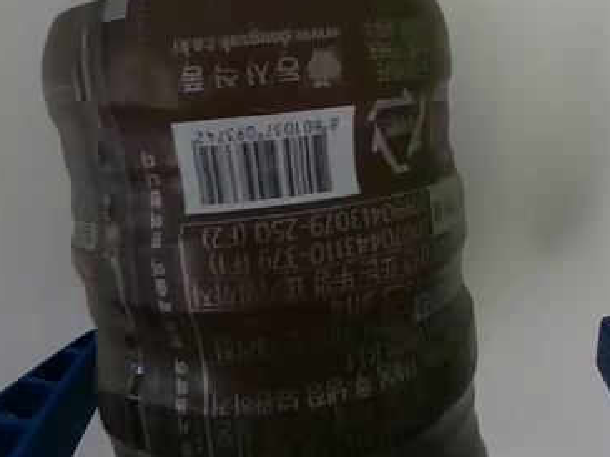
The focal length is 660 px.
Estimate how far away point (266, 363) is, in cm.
8.9
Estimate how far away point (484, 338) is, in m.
0.167
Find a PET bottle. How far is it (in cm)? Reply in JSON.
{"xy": [283, 338], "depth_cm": 8.9}
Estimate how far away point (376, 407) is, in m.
0.093
